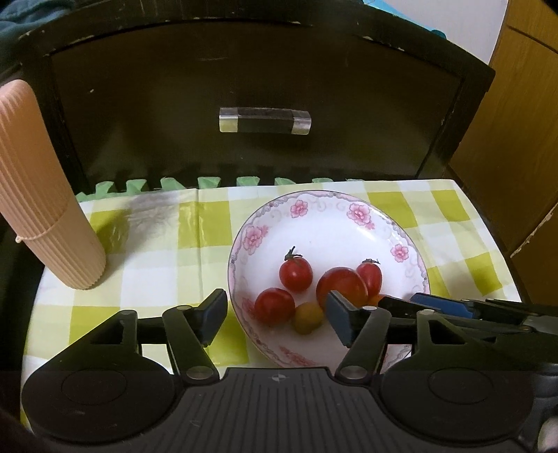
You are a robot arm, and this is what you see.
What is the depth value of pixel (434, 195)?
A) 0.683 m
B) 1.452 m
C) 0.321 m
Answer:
C
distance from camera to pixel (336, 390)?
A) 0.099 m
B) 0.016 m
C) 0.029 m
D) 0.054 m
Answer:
D
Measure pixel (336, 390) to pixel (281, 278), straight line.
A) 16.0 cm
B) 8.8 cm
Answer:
A
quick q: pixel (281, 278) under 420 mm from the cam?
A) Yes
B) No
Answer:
A
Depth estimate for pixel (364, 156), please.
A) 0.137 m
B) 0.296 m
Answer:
B
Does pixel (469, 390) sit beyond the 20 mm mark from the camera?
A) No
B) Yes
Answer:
B
